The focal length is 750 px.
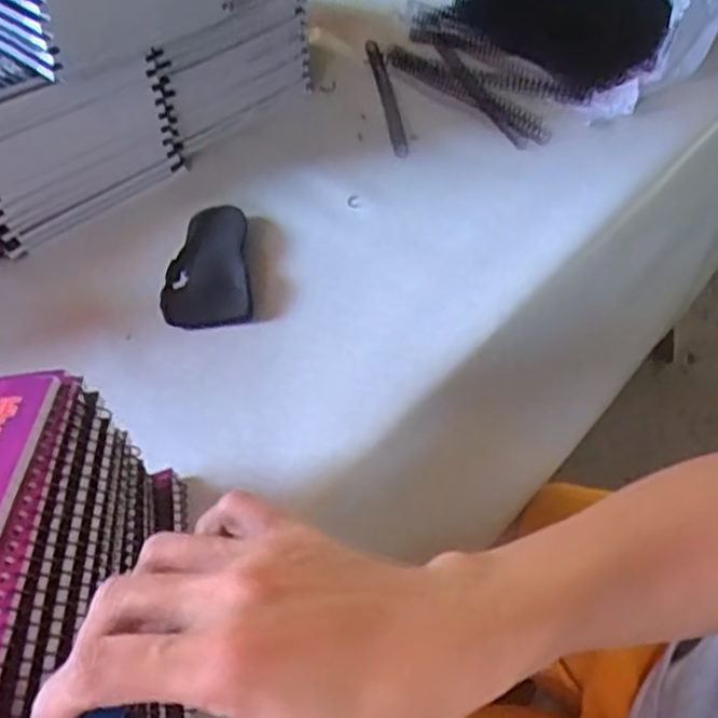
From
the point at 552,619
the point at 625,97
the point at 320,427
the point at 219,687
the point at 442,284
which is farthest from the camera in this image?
the point at 625,97

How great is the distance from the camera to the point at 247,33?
24.72 inches

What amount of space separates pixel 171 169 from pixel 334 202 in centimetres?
14.3

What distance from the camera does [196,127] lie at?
627 millimetres

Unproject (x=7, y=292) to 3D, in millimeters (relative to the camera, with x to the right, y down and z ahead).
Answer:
(-258, -49, 551)

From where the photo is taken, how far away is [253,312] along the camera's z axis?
19.86 inches

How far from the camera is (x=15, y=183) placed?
54.7 centimetres

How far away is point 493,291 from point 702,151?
10.95 inches

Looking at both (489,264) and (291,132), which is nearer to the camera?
(489,264)

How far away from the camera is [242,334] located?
0.495 m

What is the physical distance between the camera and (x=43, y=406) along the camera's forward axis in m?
0.316

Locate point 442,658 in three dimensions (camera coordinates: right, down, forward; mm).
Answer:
(25, 91, 228)

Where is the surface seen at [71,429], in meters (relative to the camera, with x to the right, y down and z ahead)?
(-0.122, 0.030, 0.320)

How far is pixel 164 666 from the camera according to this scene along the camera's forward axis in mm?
212

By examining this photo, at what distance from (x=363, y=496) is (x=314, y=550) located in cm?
17.7

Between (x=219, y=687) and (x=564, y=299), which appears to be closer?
(x=219, y=687)

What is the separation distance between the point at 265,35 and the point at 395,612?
0.550 meters

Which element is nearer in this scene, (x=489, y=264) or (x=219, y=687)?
(x=219, y=687)

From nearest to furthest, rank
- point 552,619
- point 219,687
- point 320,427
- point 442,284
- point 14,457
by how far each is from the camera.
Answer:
1. point 219,687
2. point 552,619
3. point 14,457
4. point 320,427
5. point 442,284

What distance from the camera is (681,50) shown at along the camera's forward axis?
2.211ft

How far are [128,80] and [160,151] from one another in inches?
2.50

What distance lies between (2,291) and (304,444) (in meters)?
0.278

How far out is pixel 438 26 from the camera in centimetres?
77.1
